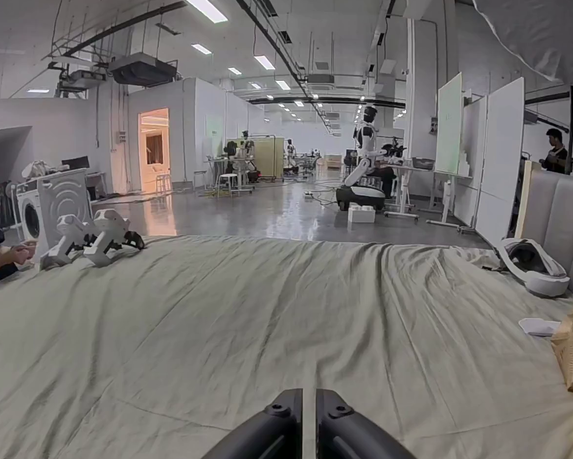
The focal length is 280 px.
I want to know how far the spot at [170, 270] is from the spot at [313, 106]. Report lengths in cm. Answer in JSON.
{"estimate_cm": 683.1}
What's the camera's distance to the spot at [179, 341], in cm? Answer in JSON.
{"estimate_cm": 42.9}
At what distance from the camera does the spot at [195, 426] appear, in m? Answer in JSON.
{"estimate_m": 0.264}
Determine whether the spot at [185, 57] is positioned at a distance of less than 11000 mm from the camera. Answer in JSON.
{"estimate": true}
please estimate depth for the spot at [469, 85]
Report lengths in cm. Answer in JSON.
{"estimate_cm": 501.3}
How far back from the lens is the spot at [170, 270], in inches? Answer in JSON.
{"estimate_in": 29.0}
